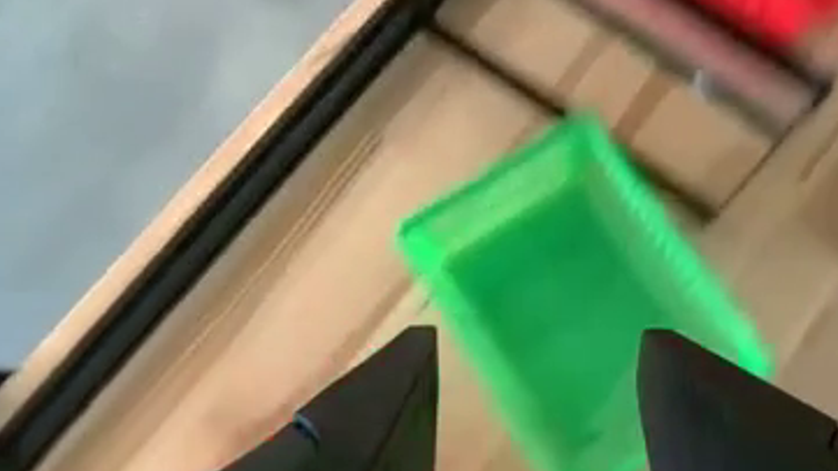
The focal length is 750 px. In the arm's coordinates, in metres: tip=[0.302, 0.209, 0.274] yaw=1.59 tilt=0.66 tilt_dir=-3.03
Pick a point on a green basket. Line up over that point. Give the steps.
Green basket: at (583, 312)
Where the gripper would land: (547, 441)
Error right in the picture ~ 0.021 m
Error up in the picture ~ 0.067 m
Picture right, in the arm's axes = (cos(yaw), sin(yaw)) = (cos(1.59), sin(1.59)) = (-0.019, 1.000)
Picture up, in the arm's axes = (-sin(yaw), cos(yaw)) = (-1.000, -0.019)
Move = error right * picture right + error up * picture up = 0.021 * (-0.019, 1.000) + 0.067 * (-1.000, -0.019) = (-0.067, 0.020) m
Goal = tip + move = (0.302, 0.209) + (-0.067, 0.020) = (0.235, 0.229) m
Length of the move = sqrt((-0.067)**2 + 0.020**2) = 0.070 m
Already lined up (within 0.02 m)? 0.070 >= 0.02, so no
